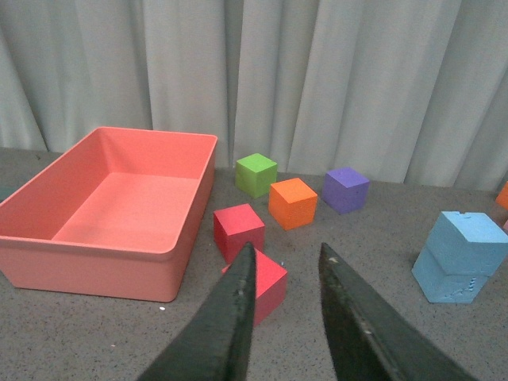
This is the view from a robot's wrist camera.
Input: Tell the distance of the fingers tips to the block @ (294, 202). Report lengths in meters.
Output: Estimated at 0.42 m.
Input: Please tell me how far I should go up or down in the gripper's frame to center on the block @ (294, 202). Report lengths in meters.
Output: The gripper should go 0.20 m down.
